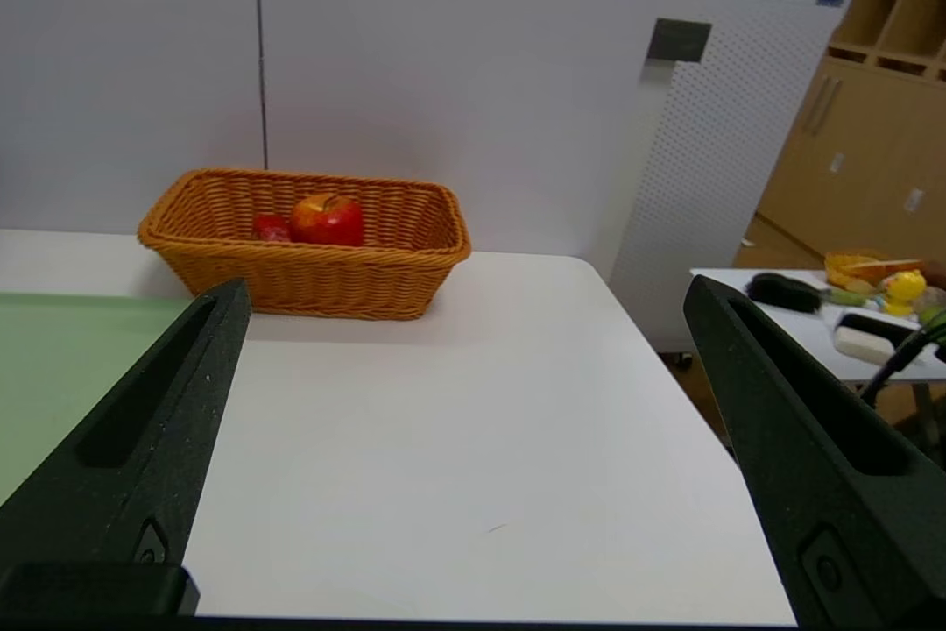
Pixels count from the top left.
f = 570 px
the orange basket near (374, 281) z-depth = 51.8 cm
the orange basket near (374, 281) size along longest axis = 27.7 cm
